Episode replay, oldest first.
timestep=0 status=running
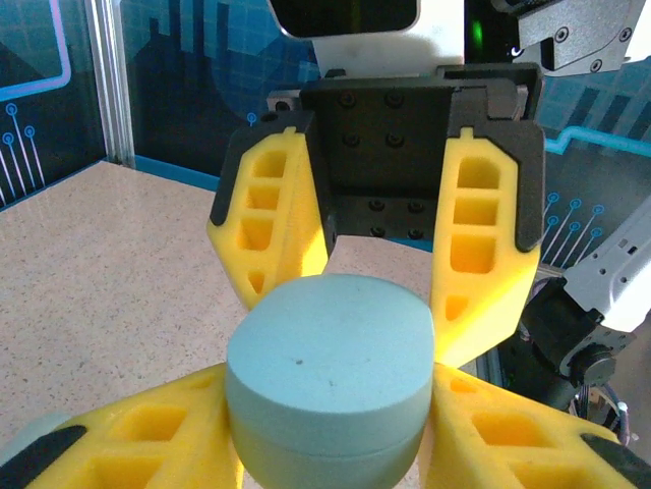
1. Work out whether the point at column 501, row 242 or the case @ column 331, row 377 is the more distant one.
The point at column 501, row 242.
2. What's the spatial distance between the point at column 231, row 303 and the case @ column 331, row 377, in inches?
Roughly 18.2 inches.
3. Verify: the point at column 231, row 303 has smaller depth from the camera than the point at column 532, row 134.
No.
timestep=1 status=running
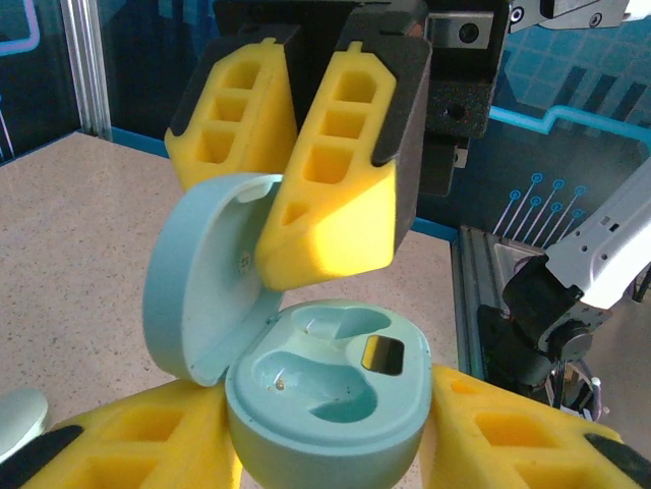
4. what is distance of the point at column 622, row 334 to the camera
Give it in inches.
Roughly 23.2 inches.
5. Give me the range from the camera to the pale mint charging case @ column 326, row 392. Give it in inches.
Roughly 2.8 inches.
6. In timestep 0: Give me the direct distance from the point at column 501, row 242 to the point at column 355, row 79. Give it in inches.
Roughly 2.9 inches.
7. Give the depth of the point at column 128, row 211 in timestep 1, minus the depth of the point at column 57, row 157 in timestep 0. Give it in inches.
-4.4 inches.
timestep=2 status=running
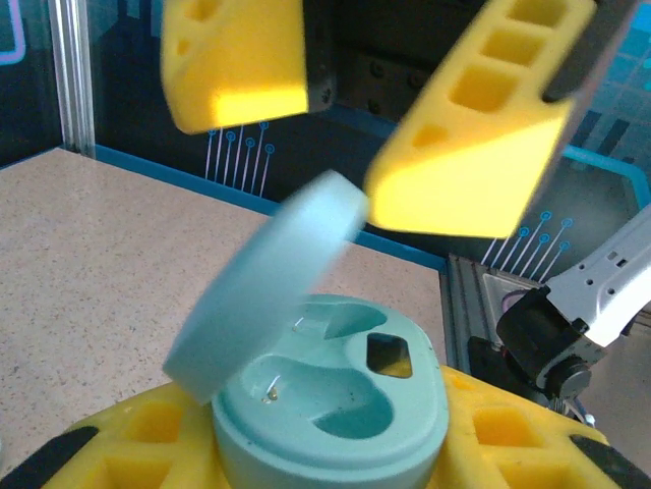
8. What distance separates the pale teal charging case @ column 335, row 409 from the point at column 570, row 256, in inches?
Roughly 29.2 inches.
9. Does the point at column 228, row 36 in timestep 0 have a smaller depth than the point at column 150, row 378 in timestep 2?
No.
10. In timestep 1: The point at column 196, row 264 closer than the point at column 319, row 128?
Yes.
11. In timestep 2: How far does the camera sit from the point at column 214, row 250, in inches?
Roughly 22.3 inches.
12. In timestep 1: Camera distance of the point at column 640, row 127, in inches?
Roughly 22.8 inches.
